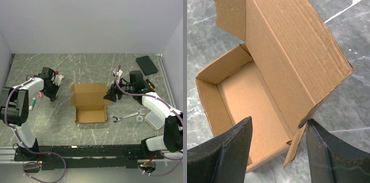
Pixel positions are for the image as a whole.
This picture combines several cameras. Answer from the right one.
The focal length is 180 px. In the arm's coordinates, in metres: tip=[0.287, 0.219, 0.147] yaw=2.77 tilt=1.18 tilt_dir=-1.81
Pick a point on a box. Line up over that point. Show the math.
Box: pixel (281, 50)
Where the gripper would land: (310, 136)
Gap right in the image ≈ -0.002 m
Gap up in the image ≈ 0.073 m
Image right, in the arm's axes = (cos(yaw), sin(yaw)) = (cos(2.77), sin(2.77)) = (-0.932, 0.363)
Image up, in the arm's axes = (-sin(yaw), cos(yaw)) = (-0.363, -0.932)
Move = gap right × image right + gap up × image up = -0.002 × (-0.932, 0.363) + 0.073 × (-0.363, -0.932) = (-0.025, -0.069) m
New position = tip + move = (0.287, 0.219) + (-0.025, -0.069) = (0.262, 0.150) m
Distance to move = √((-0.025)² + (-0.069)²) = 0.073 m
Already lined up (within 0.02 m)? 0.073 ≥ 0.02, so no
